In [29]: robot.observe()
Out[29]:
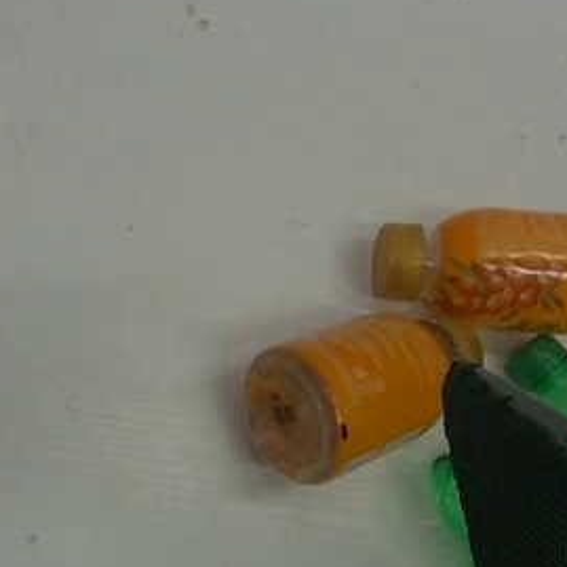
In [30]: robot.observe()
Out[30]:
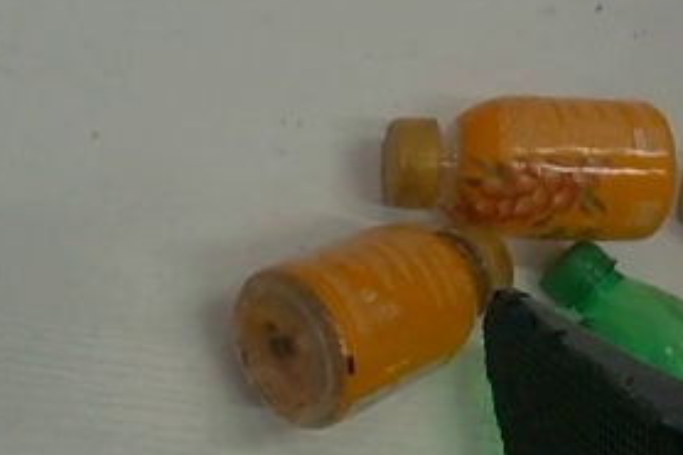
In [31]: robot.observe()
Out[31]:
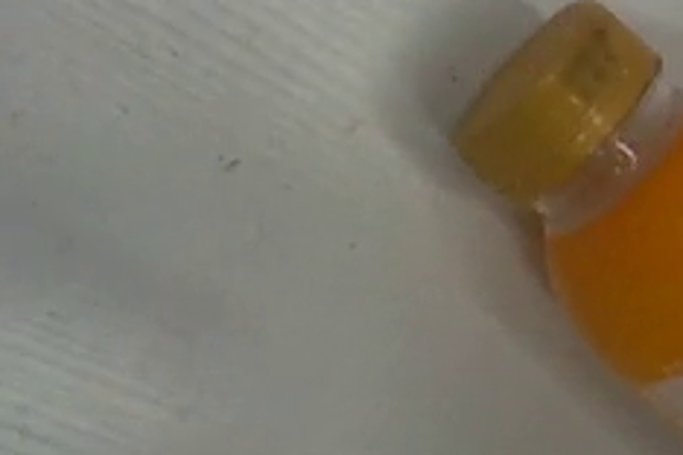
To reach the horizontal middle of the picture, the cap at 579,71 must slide left.
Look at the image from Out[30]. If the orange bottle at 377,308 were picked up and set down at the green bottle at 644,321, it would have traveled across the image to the right.
